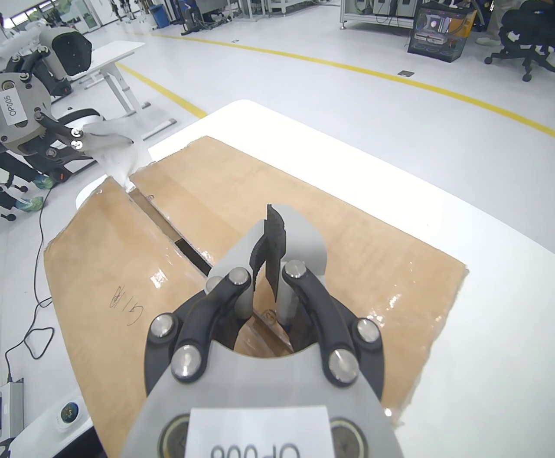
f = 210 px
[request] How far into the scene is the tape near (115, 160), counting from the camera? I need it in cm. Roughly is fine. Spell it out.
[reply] twenty-three centimetres
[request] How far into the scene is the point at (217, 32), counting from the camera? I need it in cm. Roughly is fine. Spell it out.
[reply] three hundred sixty-seven centimetres
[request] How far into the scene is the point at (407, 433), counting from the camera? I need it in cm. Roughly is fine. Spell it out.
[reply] twenty centimetres
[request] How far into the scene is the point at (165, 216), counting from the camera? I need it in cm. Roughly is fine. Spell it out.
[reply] nineteen centimetres
